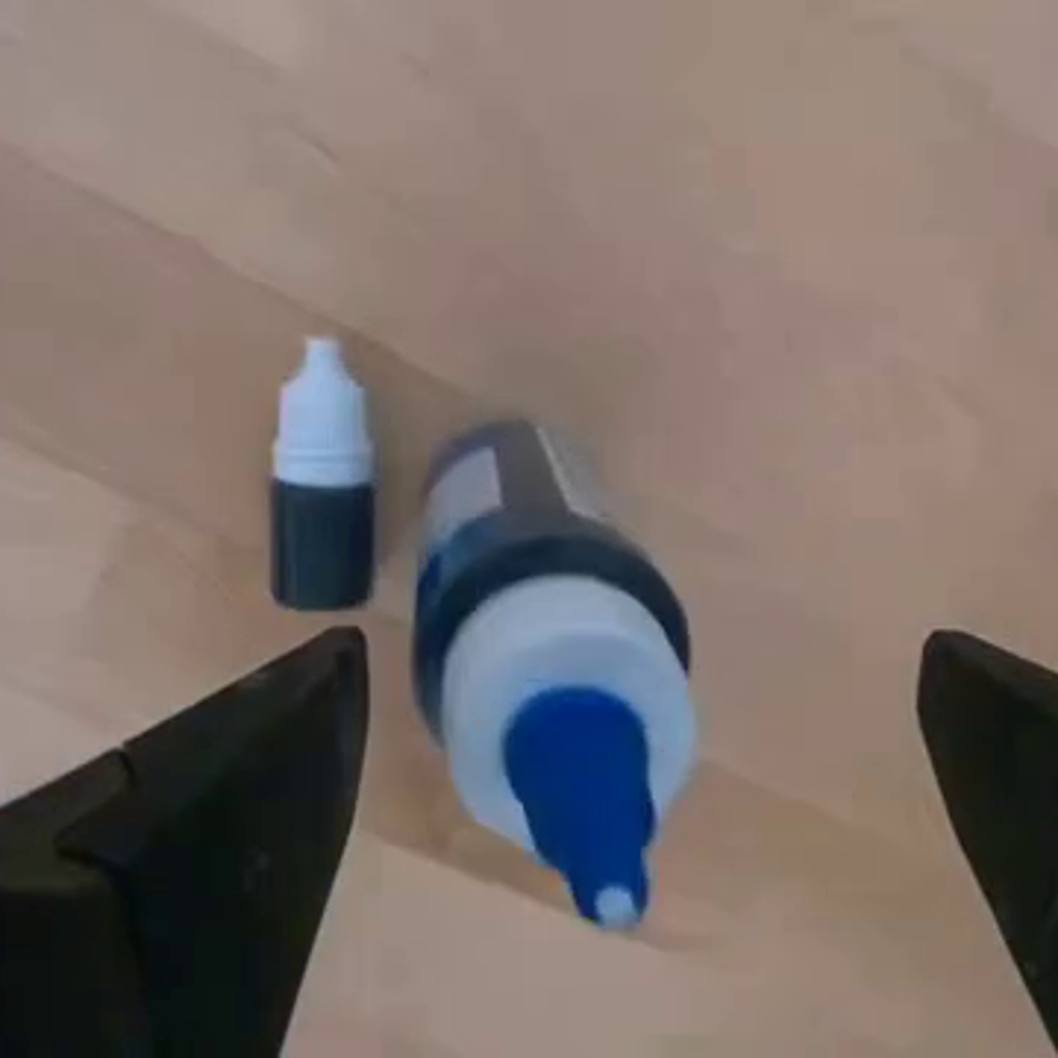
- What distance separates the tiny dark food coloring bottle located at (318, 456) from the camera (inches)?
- Its depth is about 6.5 in.
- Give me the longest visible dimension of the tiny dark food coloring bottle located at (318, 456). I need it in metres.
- It comes to about 0.048 m.
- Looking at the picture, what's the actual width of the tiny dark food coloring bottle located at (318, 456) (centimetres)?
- Looks like 1.7 cm.
